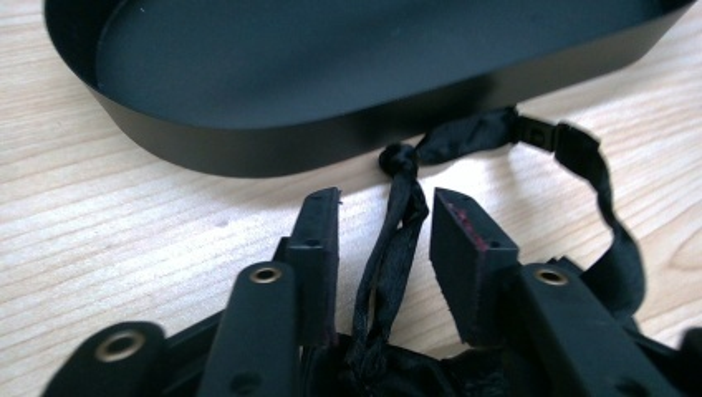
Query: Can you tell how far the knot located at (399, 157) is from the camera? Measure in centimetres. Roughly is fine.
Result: 12 cm.
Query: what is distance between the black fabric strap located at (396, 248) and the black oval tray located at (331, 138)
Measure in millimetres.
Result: 43 mm.
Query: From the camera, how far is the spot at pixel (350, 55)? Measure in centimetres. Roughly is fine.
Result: 16 cm.
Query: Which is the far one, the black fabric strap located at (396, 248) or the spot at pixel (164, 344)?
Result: The black fabric strap located at (396, 248).
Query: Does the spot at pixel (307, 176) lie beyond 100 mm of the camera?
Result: Yes.
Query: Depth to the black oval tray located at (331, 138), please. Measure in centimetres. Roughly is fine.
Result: 12 cm.
